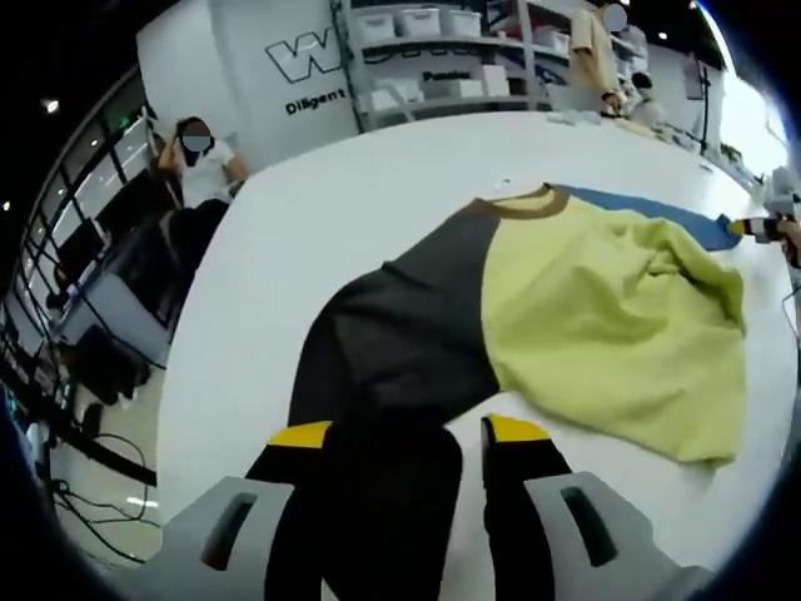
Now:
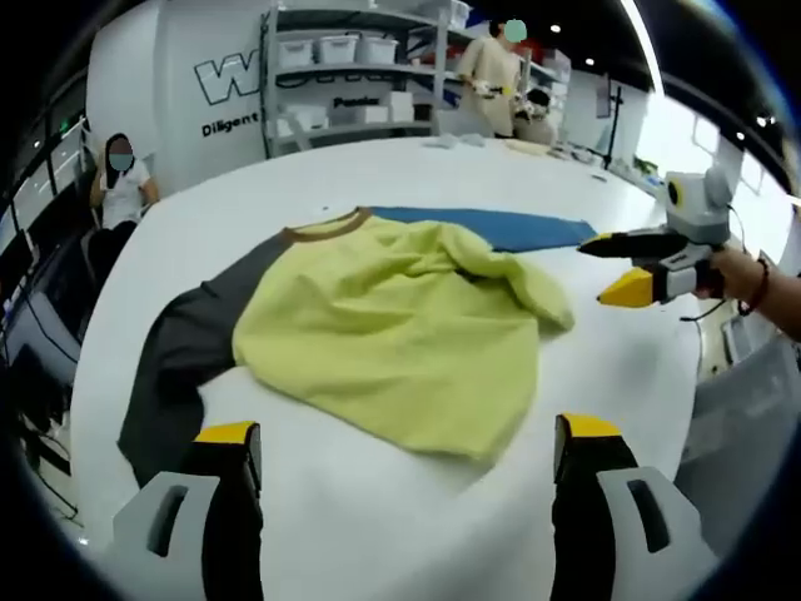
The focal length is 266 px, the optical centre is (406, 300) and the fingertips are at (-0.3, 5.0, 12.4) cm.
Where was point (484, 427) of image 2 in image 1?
[734, 432]
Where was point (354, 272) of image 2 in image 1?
[629, 268]
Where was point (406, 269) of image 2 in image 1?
[648, 267]
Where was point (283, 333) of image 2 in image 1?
[549, 343]
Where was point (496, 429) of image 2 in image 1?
[738, 433]
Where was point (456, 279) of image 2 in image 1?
[684, 283]
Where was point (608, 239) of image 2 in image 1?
out of view
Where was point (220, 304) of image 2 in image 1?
[436, 298]
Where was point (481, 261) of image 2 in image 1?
[707, 265]
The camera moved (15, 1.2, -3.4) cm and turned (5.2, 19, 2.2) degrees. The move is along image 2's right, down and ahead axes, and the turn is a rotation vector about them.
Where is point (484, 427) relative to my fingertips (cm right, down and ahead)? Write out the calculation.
Match in image 1: (734, 432)
Lens distortion: too large to triangulate
Depth ≈ 16.4 cm
Right of the camera ≈ 5.5 cm
Down from the camera ≈ 8.8 cm
Offset = (right, down, depth) - fingertips = (5.5, 8.8, 16.4) - (-0.3, 5.0, 12.4) = (5.8, 3.8, 4.0) cm
Would closing now pinch that exact spot? no
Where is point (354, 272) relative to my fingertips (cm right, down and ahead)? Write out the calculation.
Match in image 1: (629, 268)
Lens distortion: too large to triangulate
Depth ≈ 22.0 cm
Right of the camera = (x - centre x) · depth / focal length = (354 - 406) · 22.0 / 266 = -4.3 cm
Down from the camera = (y - centre y) · depth / focal length = (272 - 300) · 22.0 / 266 = -2.3 cm
Offset = (right, down, depth) - fingertips = (-4.3, -2.3, 22.0) - (-0.3, 5.0, 12.4) = (-4.0, -7.3, 9.6) cm
Would closing now pinch that exact spot? no
